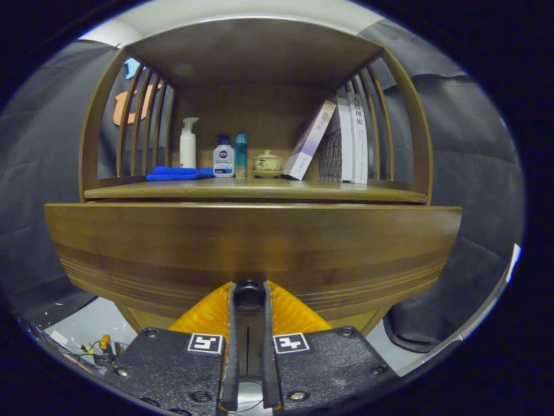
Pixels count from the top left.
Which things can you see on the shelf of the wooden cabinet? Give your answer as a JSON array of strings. ["blue cloth", "white pump bottle", "white-and-blue bottle", "teal bottle", "small lidded pot", "books"]
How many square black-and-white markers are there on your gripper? Two
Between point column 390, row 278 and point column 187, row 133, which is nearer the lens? point column 390, row 278
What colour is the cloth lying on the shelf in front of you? Blue
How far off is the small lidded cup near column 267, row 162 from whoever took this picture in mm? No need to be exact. 454
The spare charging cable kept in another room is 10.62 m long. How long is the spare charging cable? 10.62 m
